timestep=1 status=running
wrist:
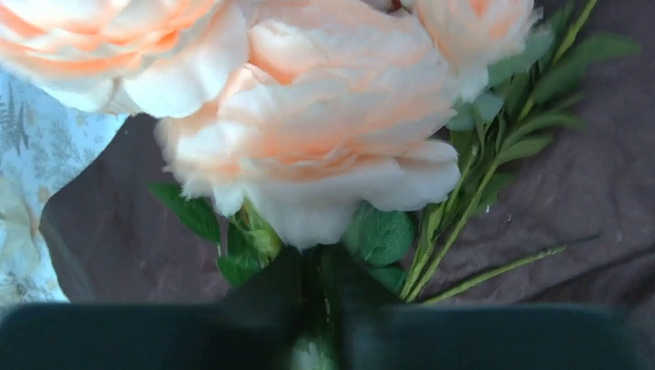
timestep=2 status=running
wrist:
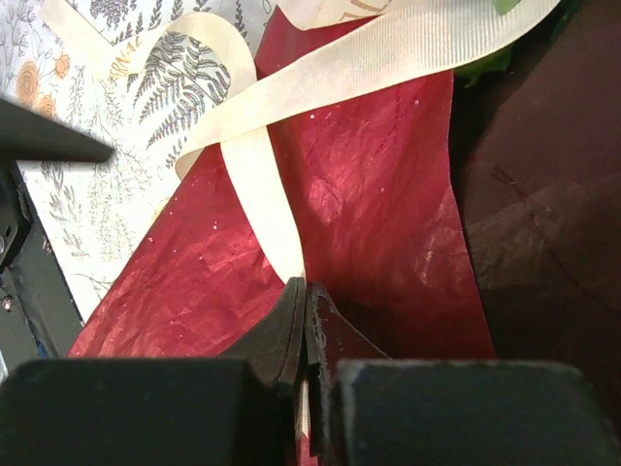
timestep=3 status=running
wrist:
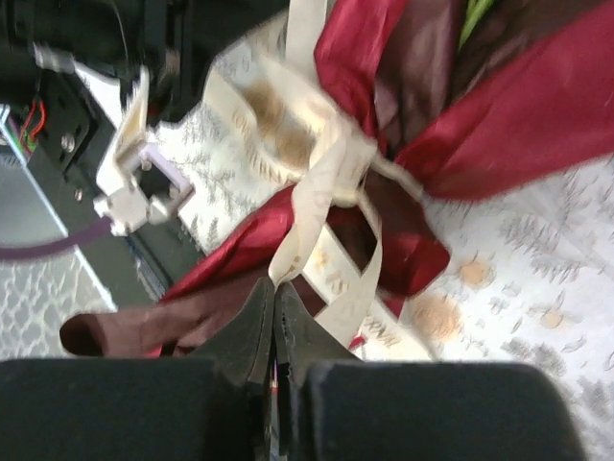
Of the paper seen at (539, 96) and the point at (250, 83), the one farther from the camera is the point at (250, 83).
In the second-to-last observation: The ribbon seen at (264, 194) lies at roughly 15.8 cm from the camera.
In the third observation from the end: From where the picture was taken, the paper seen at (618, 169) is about 19.7 cm away.
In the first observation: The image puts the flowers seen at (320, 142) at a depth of 9.6 cm.
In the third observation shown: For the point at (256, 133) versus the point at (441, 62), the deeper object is the point at (256, 133).
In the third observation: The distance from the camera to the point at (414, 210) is 22.5 cm.
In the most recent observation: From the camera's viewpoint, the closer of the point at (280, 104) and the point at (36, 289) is the point at (280, 104).
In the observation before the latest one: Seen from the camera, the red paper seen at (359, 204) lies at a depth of 14.0 cm.
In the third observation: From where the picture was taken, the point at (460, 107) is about 19.2 cm away.
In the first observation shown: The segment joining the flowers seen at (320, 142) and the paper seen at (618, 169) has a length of 17.9 cm.
